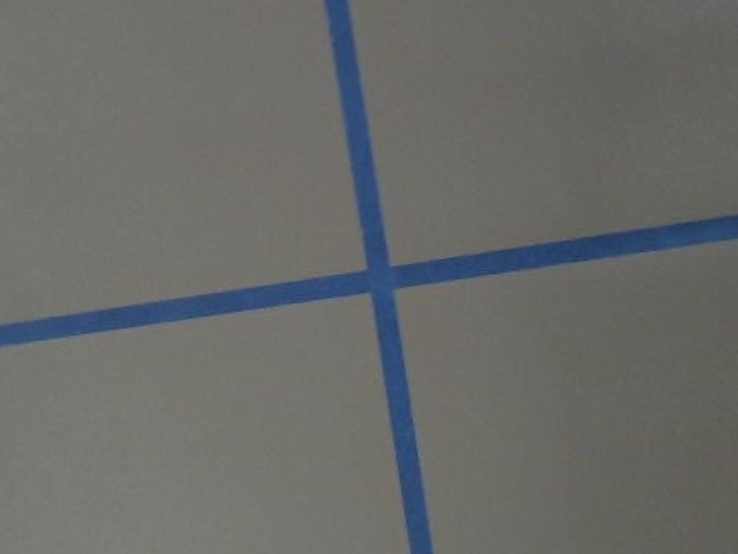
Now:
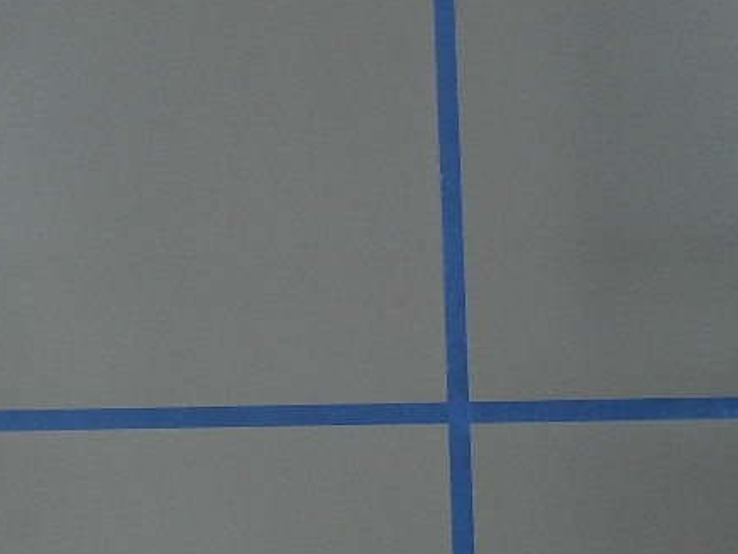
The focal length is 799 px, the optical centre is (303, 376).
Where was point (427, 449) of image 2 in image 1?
[351, 321]
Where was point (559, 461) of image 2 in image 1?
[493, 316]
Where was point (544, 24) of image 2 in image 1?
out of view
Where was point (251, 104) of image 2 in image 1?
out of view
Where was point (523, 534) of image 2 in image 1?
[462, 398]
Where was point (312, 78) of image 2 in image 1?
out of view
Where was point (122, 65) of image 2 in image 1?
out of view
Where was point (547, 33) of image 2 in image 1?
out of view
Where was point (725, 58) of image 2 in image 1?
out of view
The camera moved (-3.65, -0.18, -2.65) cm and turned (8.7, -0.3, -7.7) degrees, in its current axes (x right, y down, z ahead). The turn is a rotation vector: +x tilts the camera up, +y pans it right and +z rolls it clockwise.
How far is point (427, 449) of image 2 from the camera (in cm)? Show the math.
In image 1: (351, 321)
Lens distortion: small
Without the rotation = (351, 321) rotated by (-8.7, 0.3, 7.7) degrees = (354, 449)
Disparity in x = 354 − 427 = -73 px
Pixels from centre = 354 − 303 = 51 px
Depth = (focal length × move right − pixels from centre × move ahead) / disparity = (799 × (-3.65) − 51 × (-2.65)) / (-73) = (-2916.35 − (-135.15)) / (-73) = -2781.2 / (-73) = 38.1 cm
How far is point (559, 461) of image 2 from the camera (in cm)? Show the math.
In image 1: (493, 316)
Lens distortion: small
Without the rotation = (493, 316) rotated by (-8.7, 0.3, 7.7) degrees = (496, 464)
Disparity in x = 496 − 559 = -63 px
Pixels from centre = 496 − 303 = 193 px
Depth = (focal length × move right − pixels from centre × move ahead) / disparity = (799 × (-3.65) − 193 × (-2.65)) / (-63) = (-2916.35 − (-511.45)) / (-63) = -2404.9 / (-63) = 38.2 cm
